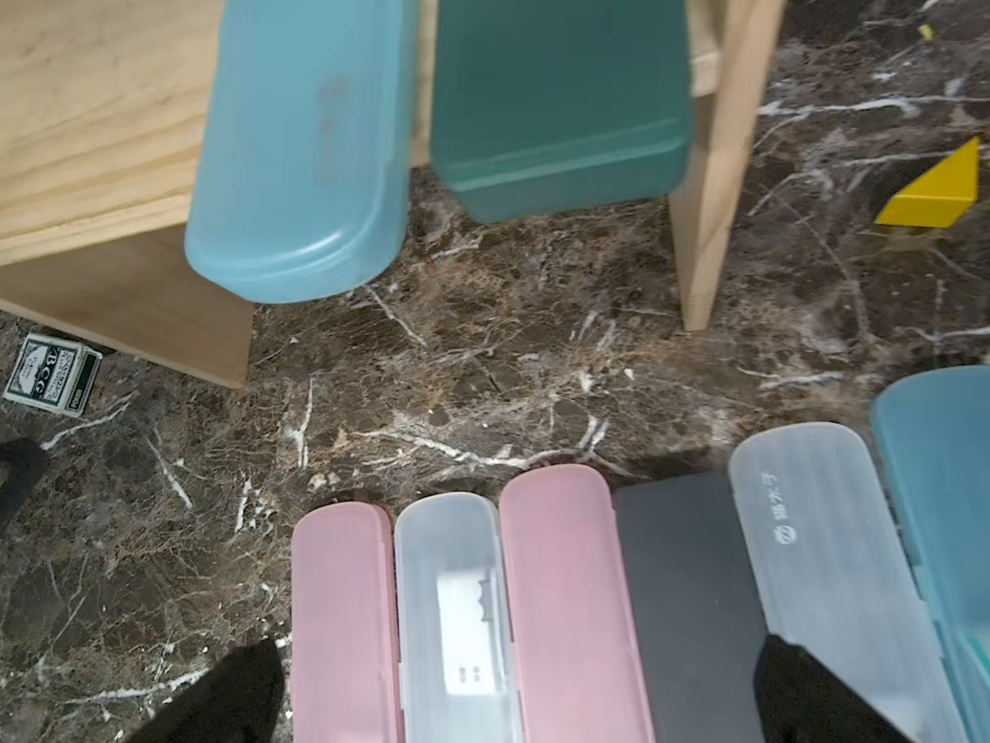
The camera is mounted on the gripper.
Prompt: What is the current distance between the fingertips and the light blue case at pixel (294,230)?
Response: 12.7 cm.

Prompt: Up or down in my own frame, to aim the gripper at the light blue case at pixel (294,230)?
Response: Up.

